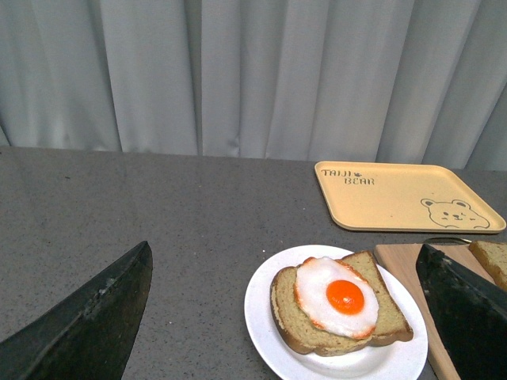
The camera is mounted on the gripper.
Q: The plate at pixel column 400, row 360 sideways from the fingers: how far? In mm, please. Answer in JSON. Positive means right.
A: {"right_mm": 141}
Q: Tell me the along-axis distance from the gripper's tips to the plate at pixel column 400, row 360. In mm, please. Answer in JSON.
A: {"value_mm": 114}
